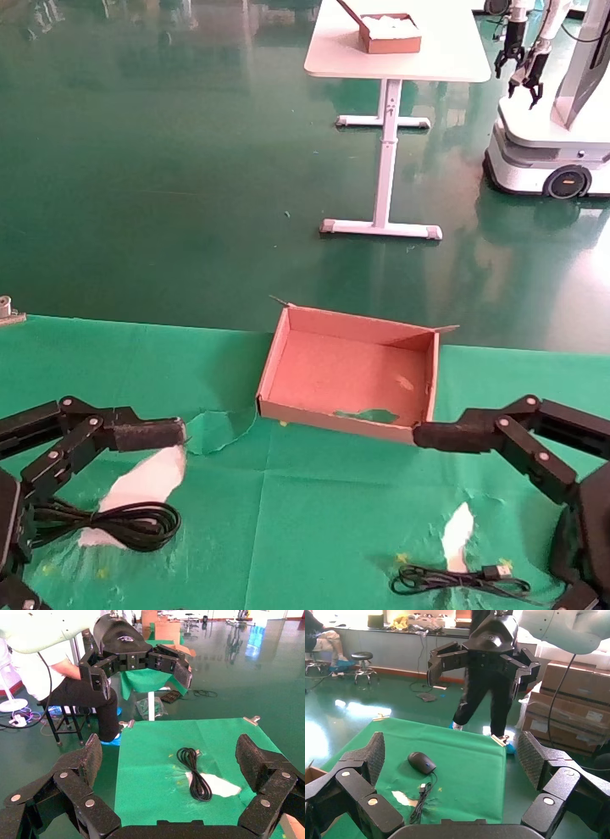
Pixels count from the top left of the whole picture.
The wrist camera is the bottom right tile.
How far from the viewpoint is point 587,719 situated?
172.4cm

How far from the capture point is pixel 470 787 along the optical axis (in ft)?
2.19

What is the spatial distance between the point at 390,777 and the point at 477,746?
1.173 feet

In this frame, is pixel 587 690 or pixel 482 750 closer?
pixel 482 750

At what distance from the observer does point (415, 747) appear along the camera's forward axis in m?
0.80

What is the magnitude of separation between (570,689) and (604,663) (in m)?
0.29

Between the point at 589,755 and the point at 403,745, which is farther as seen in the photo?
the point at 589,755

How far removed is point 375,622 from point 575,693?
2.86 metres

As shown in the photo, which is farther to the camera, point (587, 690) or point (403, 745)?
point (587, 690)

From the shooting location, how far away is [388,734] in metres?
0.85

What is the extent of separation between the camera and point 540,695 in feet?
5.87

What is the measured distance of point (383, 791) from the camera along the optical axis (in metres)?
0.62

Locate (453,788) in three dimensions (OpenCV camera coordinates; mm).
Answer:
(-14, 203, 659)

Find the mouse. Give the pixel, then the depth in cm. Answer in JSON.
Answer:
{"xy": [421, 761], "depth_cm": 69.8}

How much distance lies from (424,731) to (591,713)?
4.658 feet

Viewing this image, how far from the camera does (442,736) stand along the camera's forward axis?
873 mm

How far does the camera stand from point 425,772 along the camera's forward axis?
27.07 inches

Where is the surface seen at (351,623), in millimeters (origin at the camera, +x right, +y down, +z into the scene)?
(-1743, -1659, 3275)
